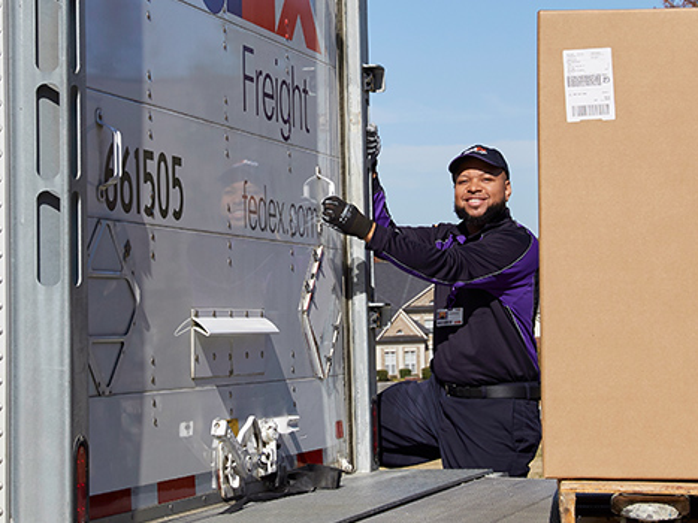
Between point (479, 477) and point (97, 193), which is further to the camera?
point (479, 477)

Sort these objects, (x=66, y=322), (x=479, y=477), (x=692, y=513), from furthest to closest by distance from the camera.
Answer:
(x=479, y=477) → (x=692, y=513) → (x=66, y=322)

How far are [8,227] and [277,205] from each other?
4.95ft

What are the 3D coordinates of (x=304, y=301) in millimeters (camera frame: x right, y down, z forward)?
(-134, 118, 4459)

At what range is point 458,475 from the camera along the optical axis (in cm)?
469

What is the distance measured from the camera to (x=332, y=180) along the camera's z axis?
4.83 m

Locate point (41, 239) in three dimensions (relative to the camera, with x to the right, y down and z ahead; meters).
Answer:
(-0.60, -0.04, 2.90)

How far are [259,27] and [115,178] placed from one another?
113cm

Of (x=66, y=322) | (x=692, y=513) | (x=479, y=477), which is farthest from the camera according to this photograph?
(x=479, y=477)

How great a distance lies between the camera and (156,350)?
3526mm

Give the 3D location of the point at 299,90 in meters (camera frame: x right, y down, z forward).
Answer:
(-0.15, -0.52, 4.57)

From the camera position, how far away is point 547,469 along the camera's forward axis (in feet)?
10.4

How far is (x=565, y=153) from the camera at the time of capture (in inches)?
125

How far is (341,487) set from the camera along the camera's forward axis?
14.6 feet

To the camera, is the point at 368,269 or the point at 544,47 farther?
the point at 368,269

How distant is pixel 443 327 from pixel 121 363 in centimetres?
228

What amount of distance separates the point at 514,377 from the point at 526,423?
174 millimetres

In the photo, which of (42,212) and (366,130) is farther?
(366,130)

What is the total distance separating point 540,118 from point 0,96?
3.69ft

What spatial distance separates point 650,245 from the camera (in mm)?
3116

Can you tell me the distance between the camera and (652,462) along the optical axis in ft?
10.3

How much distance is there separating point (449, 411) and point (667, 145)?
8.02 feet

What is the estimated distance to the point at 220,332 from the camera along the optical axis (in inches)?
149
